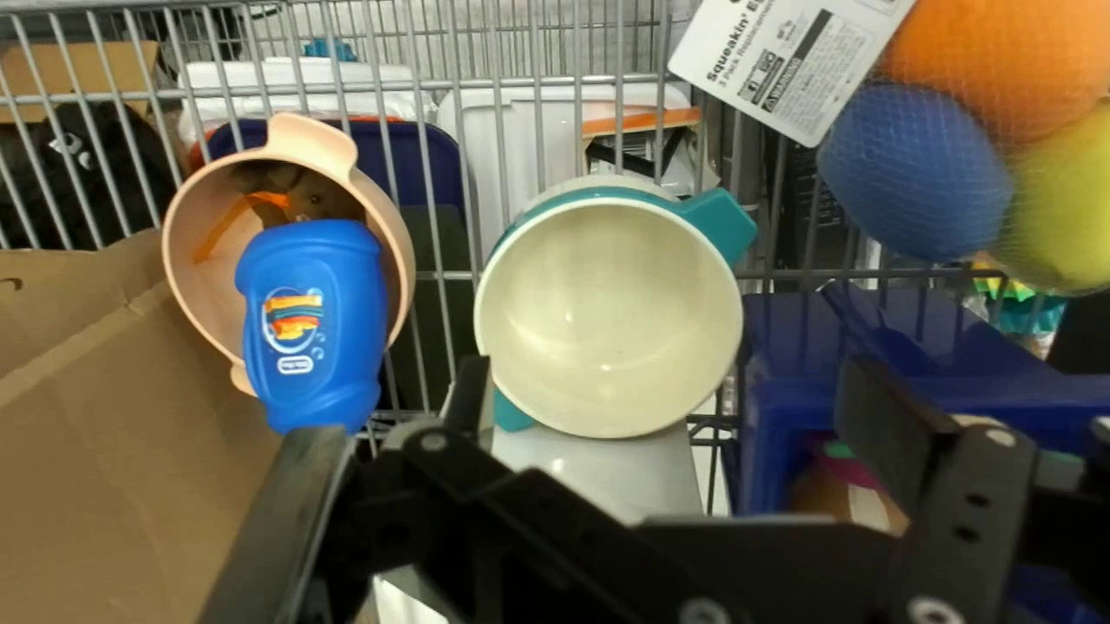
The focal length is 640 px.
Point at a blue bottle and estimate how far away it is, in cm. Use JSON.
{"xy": [310, 284], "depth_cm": 28.4}
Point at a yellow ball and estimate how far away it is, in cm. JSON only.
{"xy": [1054, 241], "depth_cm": 27.1}
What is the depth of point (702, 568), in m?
0.09
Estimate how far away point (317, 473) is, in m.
0.10
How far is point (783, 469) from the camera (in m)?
0.24
